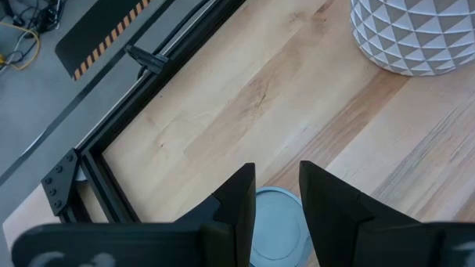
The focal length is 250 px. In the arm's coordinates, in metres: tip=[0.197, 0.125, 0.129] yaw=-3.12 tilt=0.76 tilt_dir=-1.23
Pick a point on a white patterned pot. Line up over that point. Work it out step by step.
White patterned pot: at (422, 25)
Where the gripper would land: (310, 201)
Gap right in the image ~ 0.096 m
Gap up in the image ~ 0.110 m
Image right, in the arm's axes = (cos(yaw), sin(yaw)) = (cos(-3.12), sin(-3.12)) = (-1.000, -0.022)
Image up, in the arm's axes = (-sin(yaw), cos(yaw)) = (0.022, -1.000)
Move = gap right * image right + gap up * image up = 0.096 * (-1.000, -0.022) + 0.110 * (0.022, -1.000) = (-0.094, -0.112) m
New position = tip + move = (0.197, 0.125) + (-0.094, -0.112) = (0.103, 0.013) m
Distance to move = sqrt((-0.094)**2 + (-0.112)**2) = 0.146 m
Lined up already (within 0.02 m)? 0.146 >= 0.02, so no
